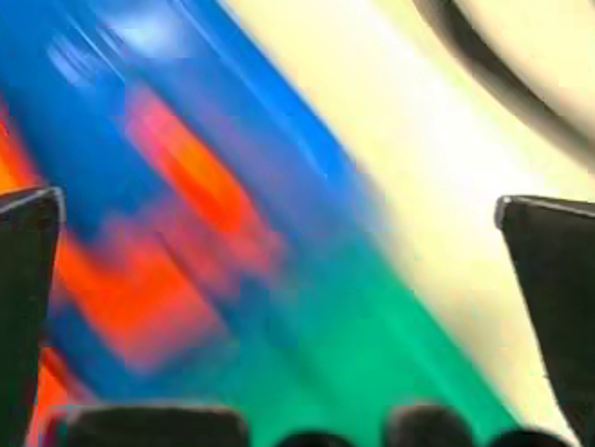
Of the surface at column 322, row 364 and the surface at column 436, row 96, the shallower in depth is the surface at column 322, row 364.
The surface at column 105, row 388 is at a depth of 16cm.
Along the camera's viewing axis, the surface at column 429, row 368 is 19cm out.
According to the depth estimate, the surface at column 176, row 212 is 17cm from the camera.
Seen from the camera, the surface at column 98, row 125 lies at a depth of 18cm.
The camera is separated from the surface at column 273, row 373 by 17cm.
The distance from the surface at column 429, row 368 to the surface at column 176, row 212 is 8cm.
